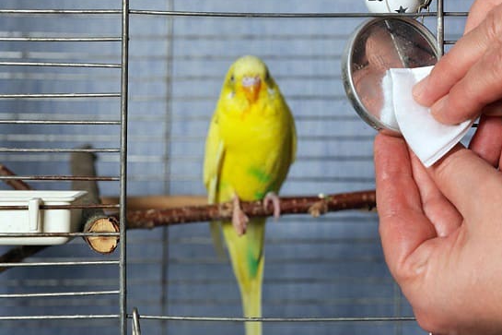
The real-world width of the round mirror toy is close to 5.1 centimetres.
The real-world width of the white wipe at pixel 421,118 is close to 4.6 centimetres.
